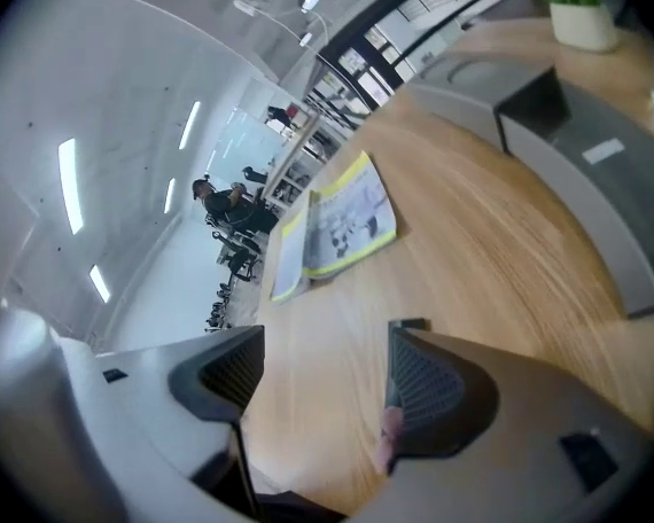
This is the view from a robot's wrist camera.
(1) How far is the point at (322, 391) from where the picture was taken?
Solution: Roughly 22.7 cm.
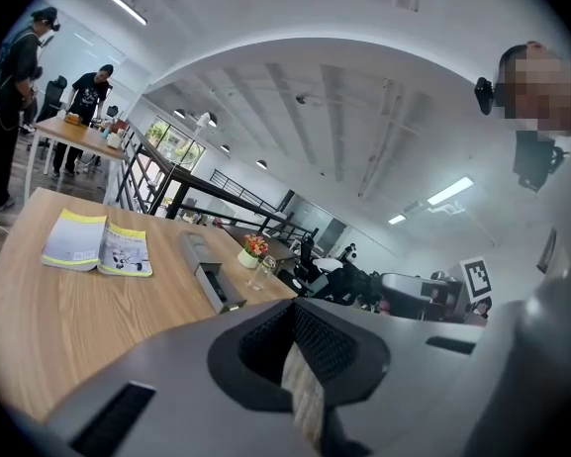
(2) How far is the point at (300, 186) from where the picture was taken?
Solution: Roughly 588.3 cm.
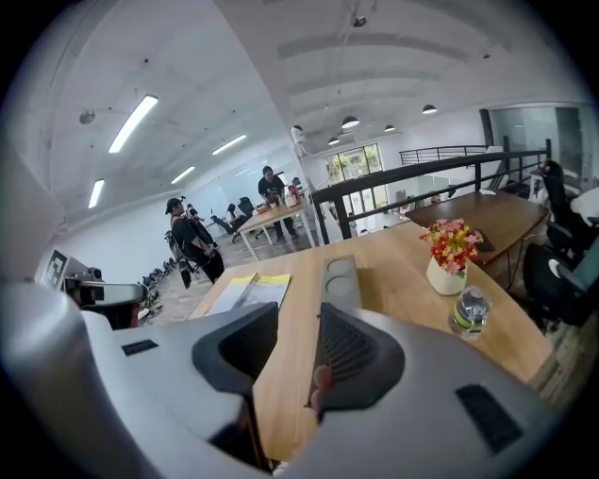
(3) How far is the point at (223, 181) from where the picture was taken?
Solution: Roughly 482.7 cm.
